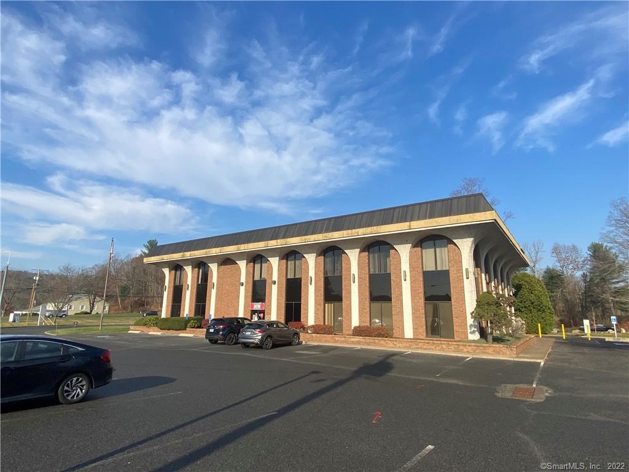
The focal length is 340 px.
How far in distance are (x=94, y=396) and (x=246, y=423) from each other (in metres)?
4.27

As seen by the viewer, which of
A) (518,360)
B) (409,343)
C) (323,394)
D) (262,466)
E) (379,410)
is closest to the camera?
(262,466)

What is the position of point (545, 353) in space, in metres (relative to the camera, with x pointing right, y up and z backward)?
(11.69, -5.94, -17.38)

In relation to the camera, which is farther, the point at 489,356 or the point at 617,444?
the point at 489,356

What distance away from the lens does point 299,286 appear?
27.9m

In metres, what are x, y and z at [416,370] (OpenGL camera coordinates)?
(3.55, -4.71, -12.01)

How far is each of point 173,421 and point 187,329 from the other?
24.5m

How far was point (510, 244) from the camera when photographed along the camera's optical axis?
25.7 meters

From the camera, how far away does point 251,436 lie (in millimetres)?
5234

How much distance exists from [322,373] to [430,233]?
1387cm

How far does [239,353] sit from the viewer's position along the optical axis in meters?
16.3

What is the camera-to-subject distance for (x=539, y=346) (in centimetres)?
2119

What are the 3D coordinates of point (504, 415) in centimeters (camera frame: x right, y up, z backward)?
(368, -347, -665)

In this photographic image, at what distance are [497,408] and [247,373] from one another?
23.2ft

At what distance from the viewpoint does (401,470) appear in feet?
13.8

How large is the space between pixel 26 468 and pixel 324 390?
584cm

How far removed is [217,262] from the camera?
33562mm

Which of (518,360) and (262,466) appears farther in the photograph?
(518,360)

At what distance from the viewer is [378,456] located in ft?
15.0

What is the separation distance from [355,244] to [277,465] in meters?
20.9

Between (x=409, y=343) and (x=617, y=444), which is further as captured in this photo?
(x=409, y=343)

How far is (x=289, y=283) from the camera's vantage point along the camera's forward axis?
28.6 metres

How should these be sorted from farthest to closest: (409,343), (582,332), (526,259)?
(582,332)
(526,259)
(409,343)
